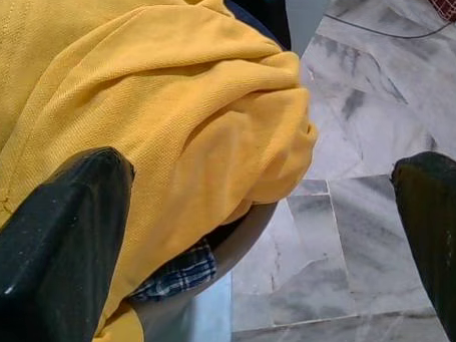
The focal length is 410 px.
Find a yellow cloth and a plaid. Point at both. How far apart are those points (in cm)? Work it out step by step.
Yellow cloth: at (76, 62), depth ≈ 19.5 cm
Plaid: at (190, 269), depth ≈ 23.4 cm
Difference in the image plane ≈ 12.0 cm
Depth difference = 23.4 - 19.5 = 3.9 cm
Distance = sqrt(difference in the image plane^2 + depth difference^2) = sqrt(12.0^2 + 3.9^2) = 12.6 cm
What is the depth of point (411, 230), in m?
0.095
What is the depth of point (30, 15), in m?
0.202
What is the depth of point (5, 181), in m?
0.162
